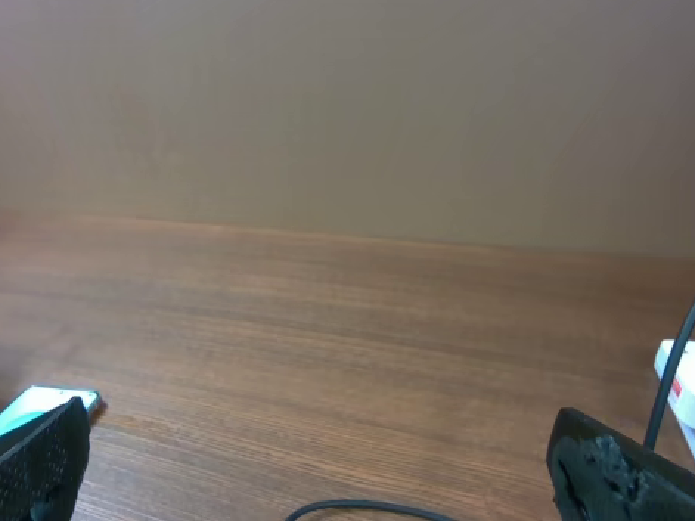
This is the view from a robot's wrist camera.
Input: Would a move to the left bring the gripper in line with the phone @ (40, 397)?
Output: yes
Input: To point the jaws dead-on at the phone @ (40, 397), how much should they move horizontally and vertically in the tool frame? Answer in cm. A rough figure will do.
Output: left: 22; down: 18
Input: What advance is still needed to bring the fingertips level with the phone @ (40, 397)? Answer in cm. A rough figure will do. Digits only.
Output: 22
